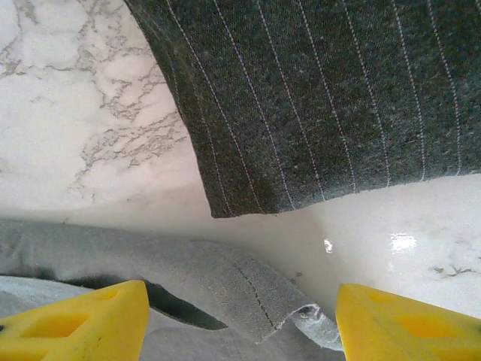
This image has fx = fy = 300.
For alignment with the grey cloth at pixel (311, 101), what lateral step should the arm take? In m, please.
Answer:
0.021 m right
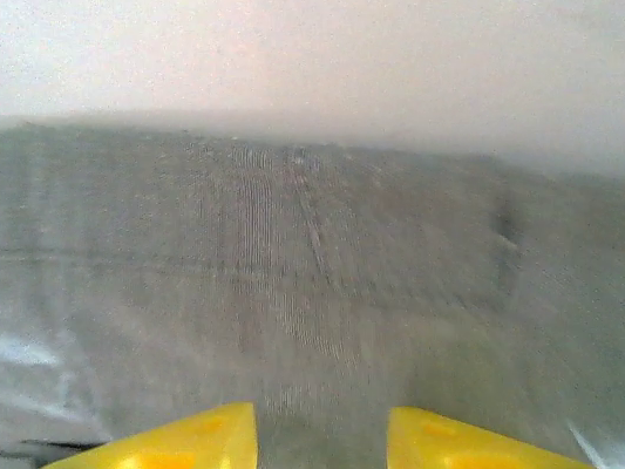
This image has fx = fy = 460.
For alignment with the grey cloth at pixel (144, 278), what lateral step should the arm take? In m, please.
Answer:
0.046 m left
